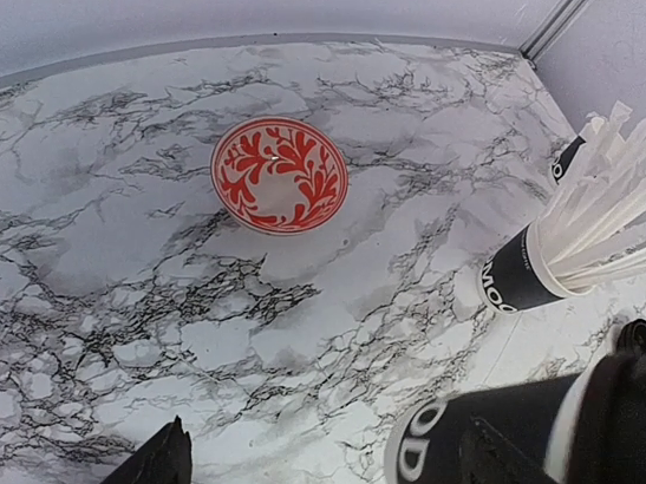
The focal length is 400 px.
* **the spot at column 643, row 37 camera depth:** 48 centimetres
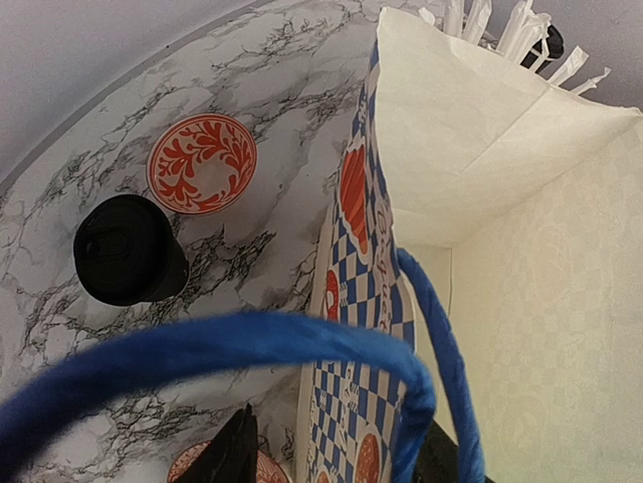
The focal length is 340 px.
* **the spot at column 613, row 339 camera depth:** 14 centimetres
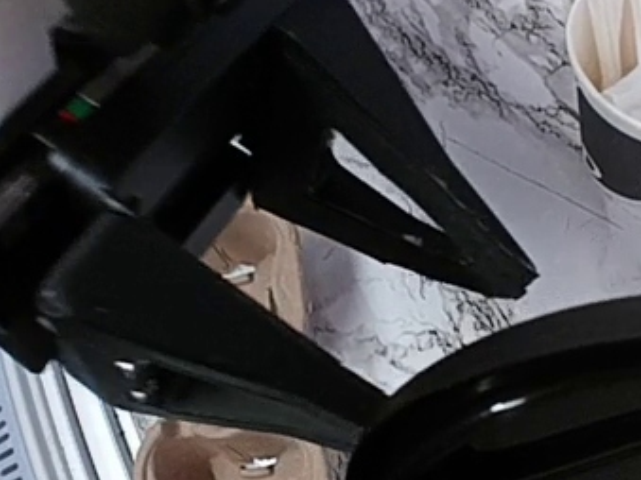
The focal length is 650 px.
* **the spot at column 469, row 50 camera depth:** 38 centimetres
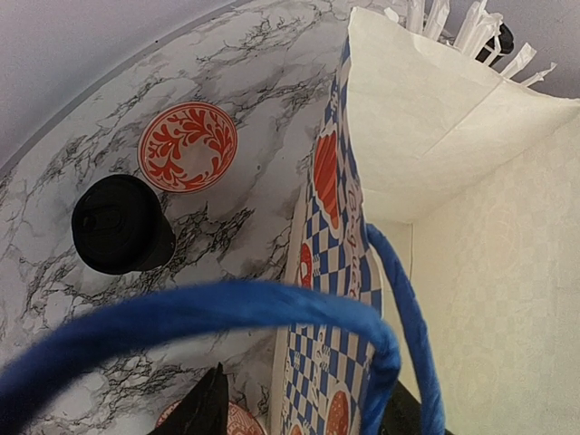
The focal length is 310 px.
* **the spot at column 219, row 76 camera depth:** 41 centimetres
